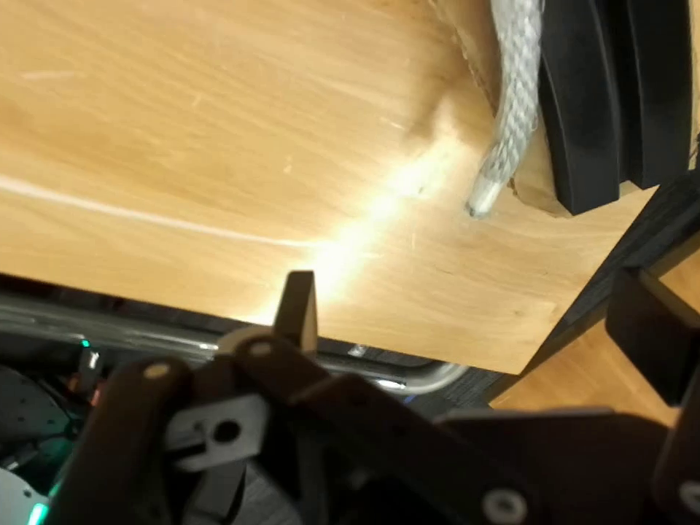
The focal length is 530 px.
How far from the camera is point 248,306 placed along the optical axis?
348mm

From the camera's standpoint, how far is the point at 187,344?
387 mm

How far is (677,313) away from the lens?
124 millimetres

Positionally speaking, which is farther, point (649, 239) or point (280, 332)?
point (649, 239)

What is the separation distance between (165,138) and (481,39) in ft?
0.532

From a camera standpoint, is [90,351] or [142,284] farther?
[90,351]

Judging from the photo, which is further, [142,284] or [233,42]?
[142,284]

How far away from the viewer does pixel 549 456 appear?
0.082m

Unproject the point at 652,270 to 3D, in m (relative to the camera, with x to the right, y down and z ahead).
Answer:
(0.379, 0.010, 0.645)

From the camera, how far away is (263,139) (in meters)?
0.288

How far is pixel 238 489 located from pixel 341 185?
538 mm

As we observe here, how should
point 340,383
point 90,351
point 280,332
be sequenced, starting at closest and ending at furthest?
1. point 340,383
2. point 280,332
3. point 90,351

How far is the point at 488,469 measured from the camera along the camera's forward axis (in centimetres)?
7.0

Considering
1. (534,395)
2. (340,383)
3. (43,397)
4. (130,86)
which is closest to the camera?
(340,383)

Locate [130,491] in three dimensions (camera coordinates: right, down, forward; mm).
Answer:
(-31, 32, 78)

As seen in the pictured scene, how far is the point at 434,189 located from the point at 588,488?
0.846 ft

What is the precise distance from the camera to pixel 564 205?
272mm

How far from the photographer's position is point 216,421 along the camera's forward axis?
0.111 metres

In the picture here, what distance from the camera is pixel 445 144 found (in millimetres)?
306

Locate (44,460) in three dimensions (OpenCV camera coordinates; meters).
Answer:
(-0.312, 0.204, 0.574)

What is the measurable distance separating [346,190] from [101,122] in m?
0.129

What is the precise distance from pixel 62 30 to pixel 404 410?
244mm

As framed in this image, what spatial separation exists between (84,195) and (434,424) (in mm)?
263
